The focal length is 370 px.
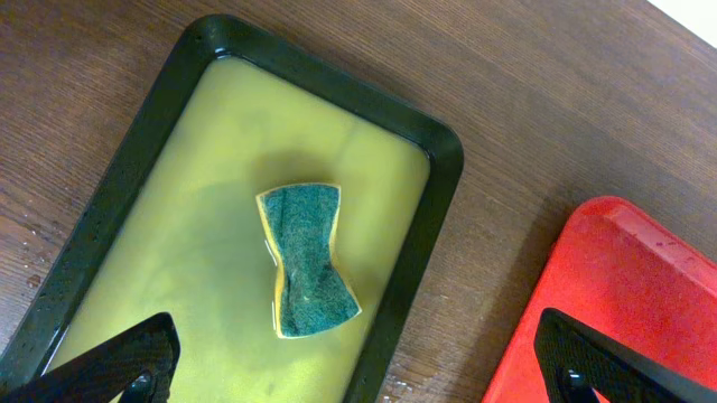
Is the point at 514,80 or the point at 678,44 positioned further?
the point at 678,44

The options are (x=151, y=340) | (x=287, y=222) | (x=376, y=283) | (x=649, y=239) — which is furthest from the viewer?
(x=649, y=239)

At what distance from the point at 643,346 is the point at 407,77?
300 millimetres

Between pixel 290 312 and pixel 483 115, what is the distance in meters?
0.211

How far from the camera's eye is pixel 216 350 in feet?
0.754

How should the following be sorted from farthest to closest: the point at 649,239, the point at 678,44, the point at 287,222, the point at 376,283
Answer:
1. the point at 678,44
2. the point at 649,239
3. the point at 376,283
4. the point at 287,222

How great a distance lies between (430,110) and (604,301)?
215mm

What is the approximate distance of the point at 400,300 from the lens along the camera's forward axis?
0.232m

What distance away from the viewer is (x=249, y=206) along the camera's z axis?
242 millimetres

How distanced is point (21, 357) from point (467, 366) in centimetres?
27.1

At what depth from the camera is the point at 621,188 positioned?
319mm

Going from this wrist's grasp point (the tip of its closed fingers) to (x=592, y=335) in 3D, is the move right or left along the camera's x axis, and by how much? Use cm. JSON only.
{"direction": "right", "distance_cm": 5.2}

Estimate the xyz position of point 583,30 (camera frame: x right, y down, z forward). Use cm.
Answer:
(20.2, -15.6, 32.6)

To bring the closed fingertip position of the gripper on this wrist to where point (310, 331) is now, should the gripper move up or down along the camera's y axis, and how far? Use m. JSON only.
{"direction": "down", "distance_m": 0.043}

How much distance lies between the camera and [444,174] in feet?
0.824

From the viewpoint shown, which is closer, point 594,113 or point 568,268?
point 568,268

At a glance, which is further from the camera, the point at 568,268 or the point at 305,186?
the point at 568,268

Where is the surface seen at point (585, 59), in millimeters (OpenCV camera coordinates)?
(202, -129, 324)

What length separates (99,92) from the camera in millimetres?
233

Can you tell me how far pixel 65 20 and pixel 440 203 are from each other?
0.270m

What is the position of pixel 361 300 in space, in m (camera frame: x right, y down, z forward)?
(0.001, 0.068, 0.254)

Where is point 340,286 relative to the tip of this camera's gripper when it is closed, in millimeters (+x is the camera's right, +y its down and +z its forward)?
(-12, 19, 134)

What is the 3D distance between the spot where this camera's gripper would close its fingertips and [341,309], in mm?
134

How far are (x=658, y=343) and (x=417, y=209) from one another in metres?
0.246

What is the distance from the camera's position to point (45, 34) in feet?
0.752

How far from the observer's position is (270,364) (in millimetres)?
236

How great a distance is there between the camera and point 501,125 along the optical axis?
0.976 ft
